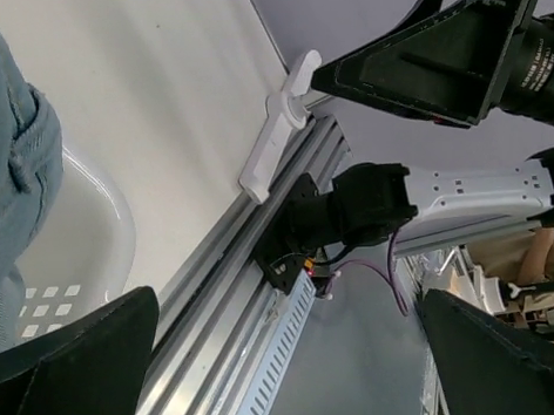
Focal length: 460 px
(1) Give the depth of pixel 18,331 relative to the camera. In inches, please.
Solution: Around 7.6 inches.
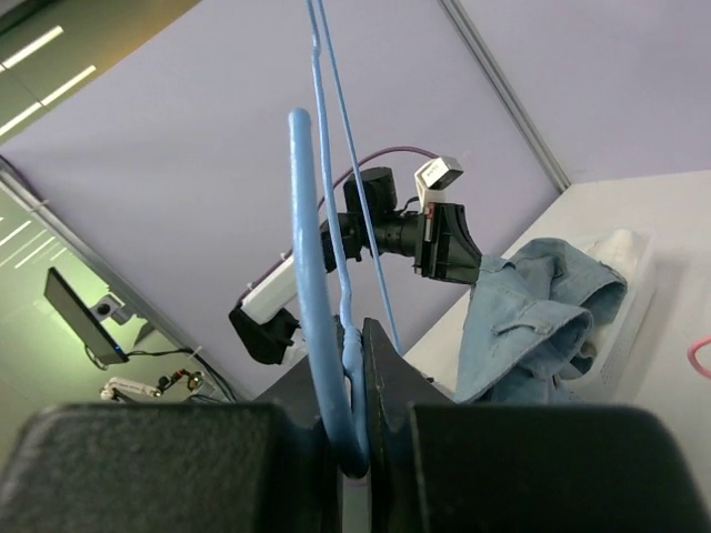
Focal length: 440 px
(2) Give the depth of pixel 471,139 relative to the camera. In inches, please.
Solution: Around 45.6 inches.
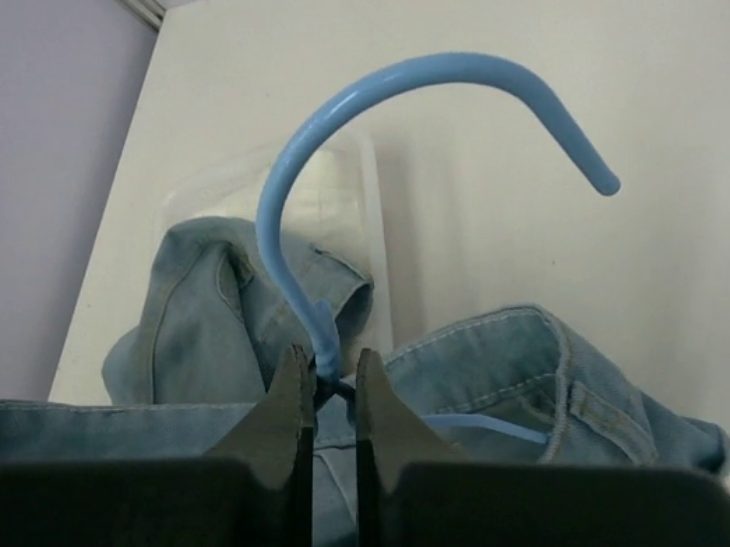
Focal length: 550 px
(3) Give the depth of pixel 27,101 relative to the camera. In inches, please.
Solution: Around 28.7 inches.
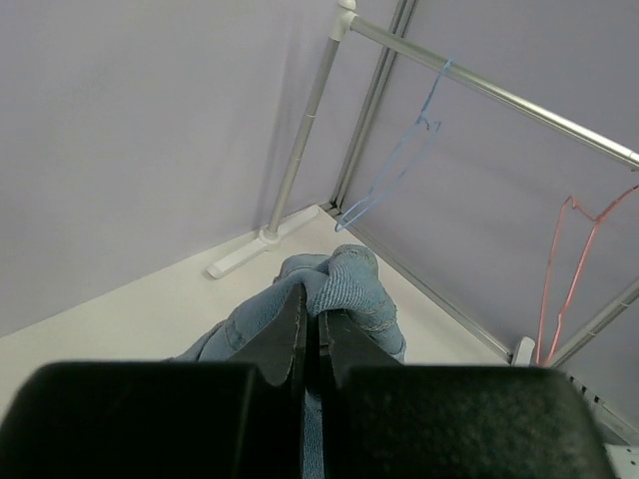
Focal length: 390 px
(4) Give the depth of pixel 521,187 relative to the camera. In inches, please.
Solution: Around 31.9 inches.
